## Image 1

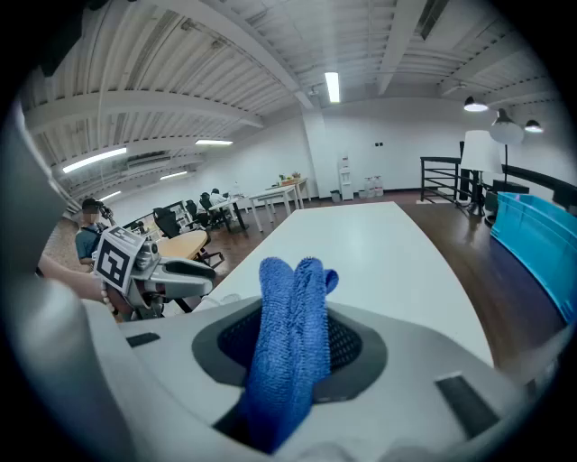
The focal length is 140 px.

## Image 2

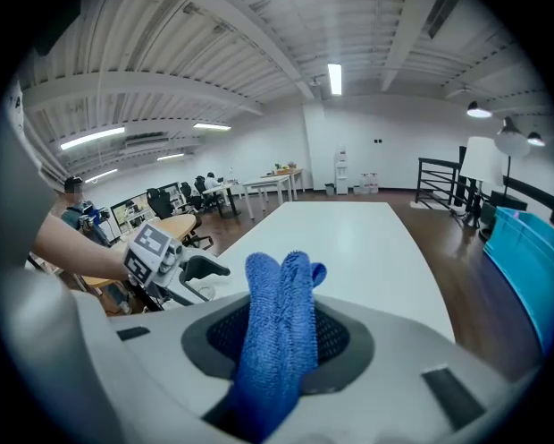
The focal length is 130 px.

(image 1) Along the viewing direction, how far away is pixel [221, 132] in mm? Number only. 3531
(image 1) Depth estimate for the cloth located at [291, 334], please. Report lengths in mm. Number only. 62
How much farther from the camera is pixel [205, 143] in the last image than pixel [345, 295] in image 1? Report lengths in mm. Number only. 4469
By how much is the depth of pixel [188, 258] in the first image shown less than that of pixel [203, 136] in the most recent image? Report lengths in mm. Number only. 3970
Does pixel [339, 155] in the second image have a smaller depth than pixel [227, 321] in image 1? no
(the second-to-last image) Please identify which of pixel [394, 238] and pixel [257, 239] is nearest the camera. pixel [394, 238]
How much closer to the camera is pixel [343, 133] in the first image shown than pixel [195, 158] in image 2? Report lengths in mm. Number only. 2193
